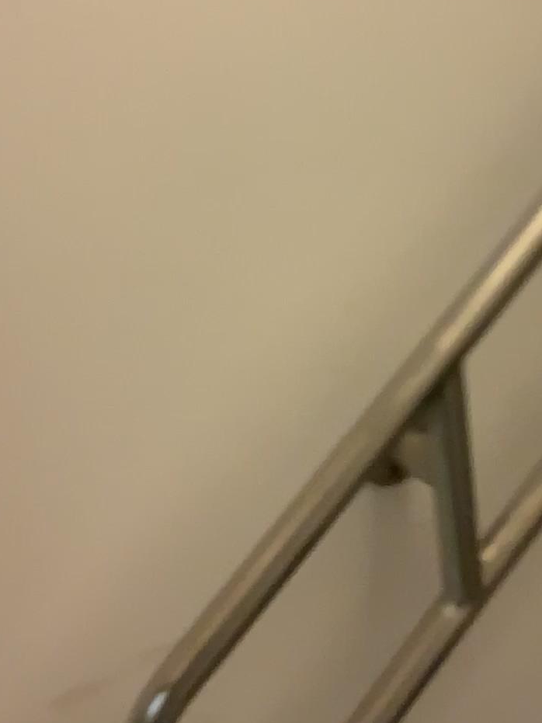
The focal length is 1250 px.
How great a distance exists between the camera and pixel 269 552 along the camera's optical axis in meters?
0.91

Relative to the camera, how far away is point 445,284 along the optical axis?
1.02 meters

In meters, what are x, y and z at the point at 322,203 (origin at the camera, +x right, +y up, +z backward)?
(0.04, 0.12, -0.94)

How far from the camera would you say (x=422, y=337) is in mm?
949

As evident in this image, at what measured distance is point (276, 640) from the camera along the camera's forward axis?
3.42ft

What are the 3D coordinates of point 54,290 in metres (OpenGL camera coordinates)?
(-0.15, 0.05, -0.86)

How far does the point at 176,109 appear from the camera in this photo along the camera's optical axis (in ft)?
2.82

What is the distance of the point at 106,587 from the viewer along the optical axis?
0.95 metres

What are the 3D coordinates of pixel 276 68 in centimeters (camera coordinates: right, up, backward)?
(0, 21, -89)

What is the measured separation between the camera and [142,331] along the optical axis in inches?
35.3

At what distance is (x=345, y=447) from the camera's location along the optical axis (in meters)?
0.92

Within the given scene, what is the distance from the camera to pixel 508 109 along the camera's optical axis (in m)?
1.00
